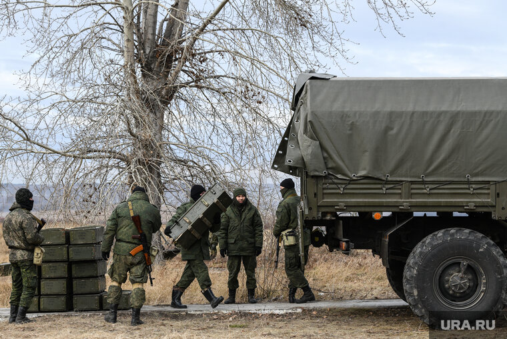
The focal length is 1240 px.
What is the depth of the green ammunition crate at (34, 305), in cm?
1910.9
